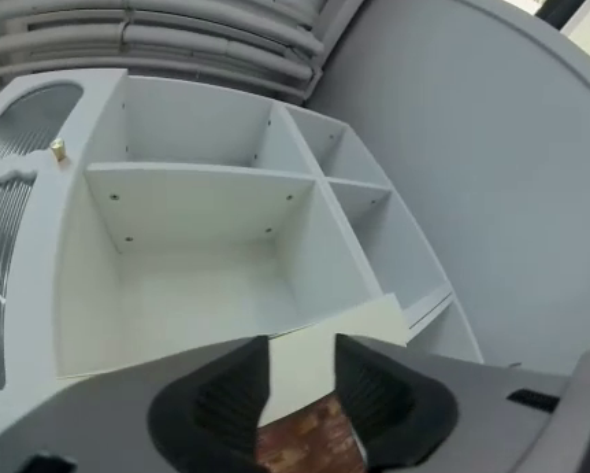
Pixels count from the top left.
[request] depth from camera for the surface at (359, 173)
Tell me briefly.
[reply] The surface at (359, 173) sits about 652 mm away.
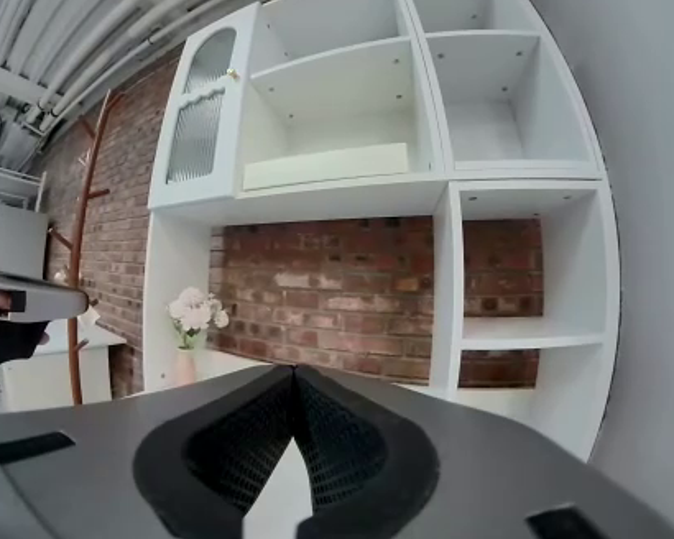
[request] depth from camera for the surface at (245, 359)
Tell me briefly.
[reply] The surface at (245, 359) sits about 740 mm away.
